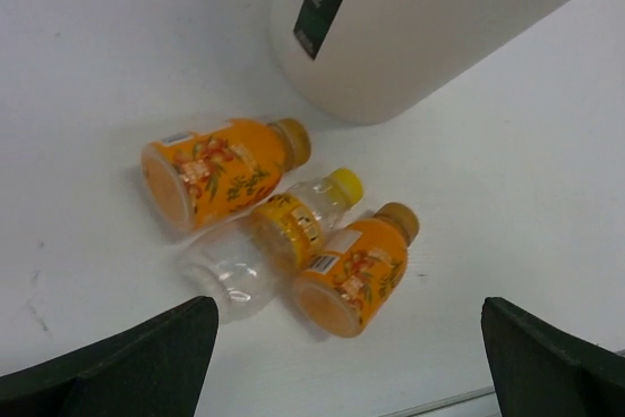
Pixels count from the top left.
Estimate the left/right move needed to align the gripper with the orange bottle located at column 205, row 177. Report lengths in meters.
About 0.094 m left.
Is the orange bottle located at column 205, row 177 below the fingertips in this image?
No.
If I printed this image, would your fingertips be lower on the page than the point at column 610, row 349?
No.
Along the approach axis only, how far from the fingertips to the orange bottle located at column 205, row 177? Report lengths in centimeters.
About 13.1 cm, forward only.
